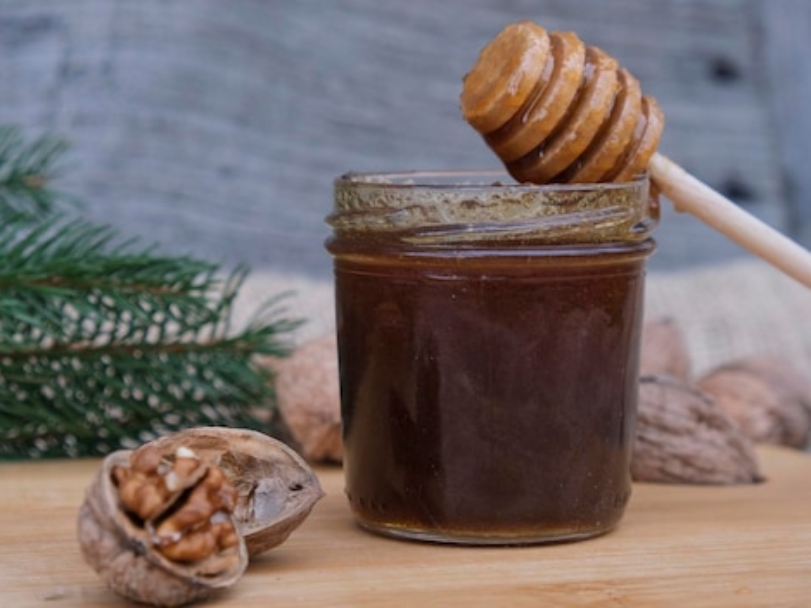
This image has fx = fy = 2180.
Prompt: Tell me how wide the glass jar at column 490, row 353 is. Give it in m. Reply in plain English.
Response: 0.063 meters, roughly.

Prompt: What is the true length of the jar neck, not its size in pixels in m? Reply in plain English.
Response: Approximately 0.068 meters.

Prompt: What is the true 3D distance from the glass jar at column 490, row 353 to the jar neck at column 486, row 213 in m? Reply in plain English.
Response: The distance is about 0.029 meters.

